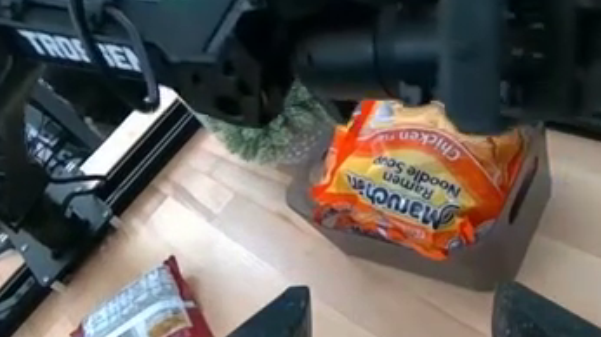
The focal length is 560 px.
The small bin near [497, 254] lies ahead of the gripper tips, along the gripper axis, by 27.9 cm.
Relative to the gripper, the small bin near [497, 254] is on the right.
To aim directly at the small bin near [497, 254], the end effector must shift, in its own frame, down.
